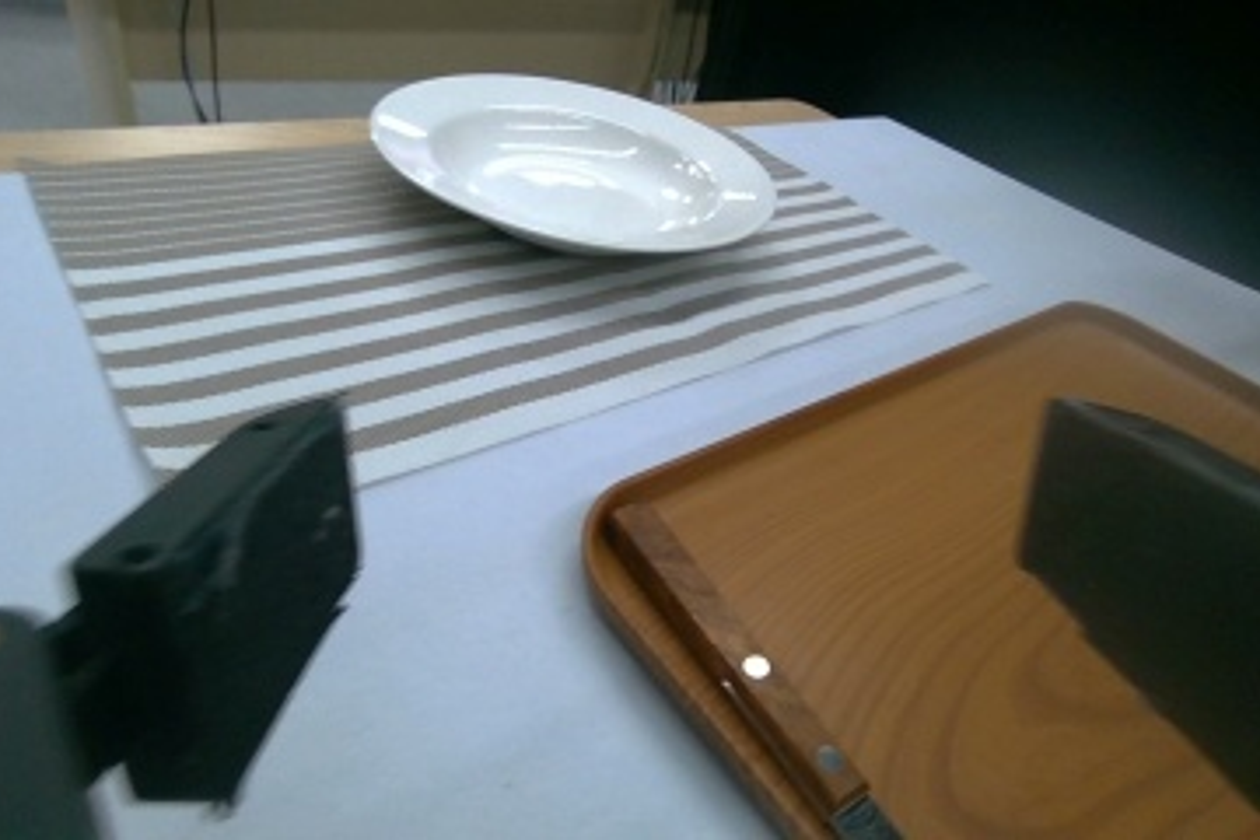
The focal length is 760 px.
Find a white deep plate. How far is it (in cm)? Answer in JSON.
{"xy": [568, 162], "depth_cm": 44.4}
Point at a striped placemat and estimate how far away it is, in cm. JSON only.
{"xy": [281, 281], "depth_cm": 30.9}
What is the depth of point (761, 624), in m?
0.219
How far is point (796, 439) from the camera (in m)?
0.290
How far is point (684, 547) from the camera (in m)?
0.224
